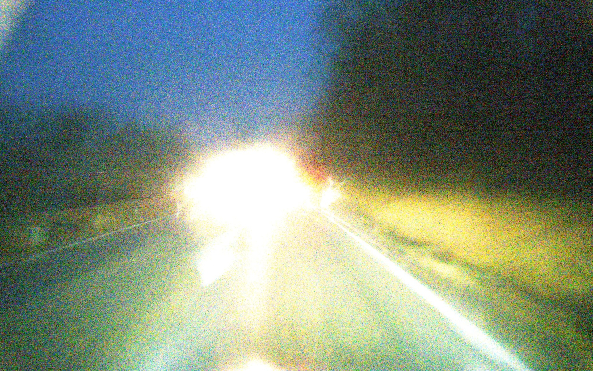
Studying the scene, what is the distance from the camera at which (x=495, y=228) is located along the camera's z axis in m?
10.8

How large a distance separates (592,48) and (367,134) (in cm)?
3054

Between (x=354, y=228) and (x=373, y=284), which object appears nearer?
(x=373, y=284)

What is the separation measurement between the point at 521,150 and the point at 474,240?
19.0 feet

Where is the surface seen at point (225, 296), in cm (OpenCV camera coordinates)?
(-102, 146, 672)

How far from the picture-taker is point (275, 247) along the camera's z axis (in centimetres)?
1159

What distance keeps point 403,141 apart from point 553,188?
17.9 m

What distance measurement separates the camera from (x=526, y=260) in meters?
8.08

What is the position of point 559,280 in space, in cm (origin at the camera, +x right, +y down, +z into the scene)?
(360, 130, 694)

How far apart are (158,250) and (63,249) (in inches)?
90.2

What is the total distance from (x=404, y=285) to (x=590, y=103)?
6.87 metres

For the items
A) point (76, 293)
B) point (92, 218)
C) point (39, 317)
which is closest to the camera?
point (39, 317)

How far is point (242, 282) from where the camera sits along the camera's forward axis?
7.57 metres

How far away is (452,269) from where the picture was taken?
7.89 metres

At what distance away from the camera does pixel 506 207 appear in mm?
11947

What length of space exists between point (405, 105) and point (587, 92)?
559 inches

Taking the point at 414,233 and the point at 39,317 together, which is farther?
the point at 414,233

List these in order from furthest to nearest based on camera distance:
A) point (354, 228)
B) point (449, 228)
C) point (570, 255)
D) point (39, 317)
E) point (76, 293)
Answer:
1. point (354, 228)
2. point (449, 228)
3. point (570, 255)
4. point (76, 293)
5. point (39, 317)

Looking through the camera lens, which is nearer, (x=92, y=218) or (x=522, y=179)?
(x=522, y=179)

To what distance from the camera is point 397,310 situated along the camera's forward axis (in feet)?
20.5

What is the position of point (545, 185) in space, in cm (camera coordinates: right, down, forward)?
(580, 6, 1183)

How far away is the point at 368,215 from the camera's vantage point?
2166cm

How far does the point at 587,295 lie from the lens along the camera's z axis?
6.28 meters
